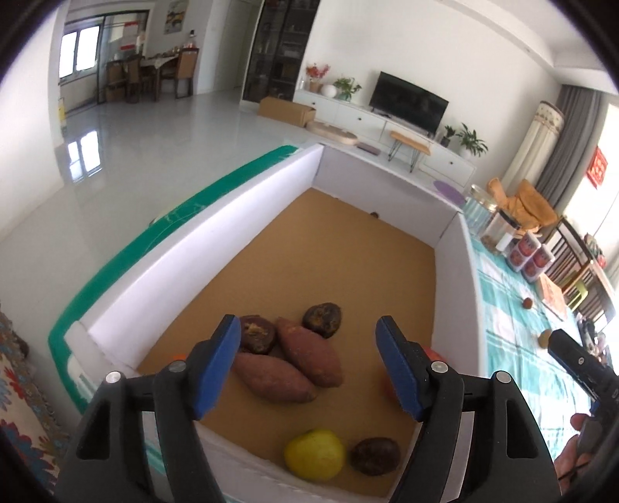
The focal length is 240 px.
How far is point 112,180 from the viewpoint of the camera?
4.160 ft

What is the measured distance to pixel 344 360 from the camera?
0.24 meters

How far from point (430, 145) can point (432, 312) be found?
266.5cm

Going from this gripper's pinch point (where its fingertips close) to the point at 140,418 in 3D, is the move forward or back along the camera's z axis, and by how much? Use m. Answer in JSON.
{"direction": "back", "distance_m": 0.076}

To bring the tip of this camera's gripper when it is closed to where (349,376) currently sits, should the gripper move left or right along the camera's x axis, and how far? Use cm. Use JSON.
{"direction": "right", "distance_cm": 4.6}

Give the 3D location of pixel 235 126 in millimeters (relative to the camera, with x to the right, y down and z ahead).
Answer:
(-766, -1403, 2233)

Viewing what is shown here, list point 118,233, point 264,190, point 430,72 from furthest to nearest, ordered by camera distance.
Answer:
point 430,72
point 118,233
point 264,190

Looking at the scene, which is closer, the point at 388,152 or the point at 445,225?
the point at 445,225

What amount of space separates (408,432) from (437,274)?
10.79 inches

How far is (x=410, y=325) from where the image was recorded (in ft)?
0.96

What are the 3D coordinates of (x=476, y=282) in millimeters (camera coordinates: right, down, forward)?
(211, 33, 241)

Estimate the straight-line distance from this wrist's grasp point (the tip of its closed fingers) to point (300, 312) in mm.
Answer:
146

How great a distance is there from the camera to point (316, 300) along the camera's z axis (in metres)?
0.29

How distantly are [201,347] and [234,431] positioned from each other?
0.486ft

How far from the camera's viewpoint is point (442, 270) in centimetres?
36.0

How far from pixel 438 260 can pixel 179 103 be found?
395.2cm

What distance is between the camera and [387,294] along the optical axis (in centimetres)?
32.4

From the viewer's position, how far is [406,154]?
2422 mm

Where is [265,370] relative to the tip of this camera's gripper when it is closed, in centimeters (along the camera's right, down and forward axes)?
(-3.4, 6.2, 5.4)

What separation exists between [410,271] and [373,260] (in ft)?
0.23

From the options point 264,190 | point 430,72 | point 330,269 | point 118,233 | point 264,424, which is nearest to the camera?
point 264,424

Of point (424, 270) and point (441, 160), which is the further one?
point (441, 160)

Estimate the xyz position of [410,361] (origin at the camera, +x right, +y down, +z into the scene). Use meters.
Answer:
(0.038, 0.038, 0.075)

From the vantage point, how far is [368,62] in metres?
2.05

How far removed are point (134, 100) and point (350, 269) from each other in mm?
4611

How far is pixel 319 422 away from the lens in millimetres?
188

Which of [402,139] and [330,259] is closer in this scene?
[330,259]
